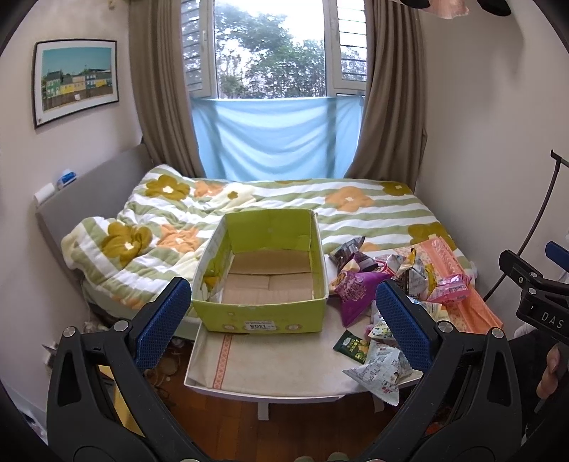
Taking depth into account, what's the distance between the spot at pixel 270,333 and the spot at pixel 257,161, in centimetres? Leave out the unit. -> 137.3
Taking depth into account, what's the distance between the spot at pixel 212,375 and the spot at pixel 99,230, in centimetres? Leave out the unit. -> 77.5
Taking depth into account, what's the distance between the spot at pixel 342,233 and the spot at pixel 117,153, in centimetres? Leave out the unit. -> 144.8
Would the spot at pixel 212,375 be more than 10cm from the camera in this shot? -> Yes
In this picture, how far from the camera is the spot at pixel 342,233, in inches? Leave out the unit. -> 36.8
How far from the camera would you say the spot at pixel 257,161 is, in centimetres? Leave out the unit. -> 157.8
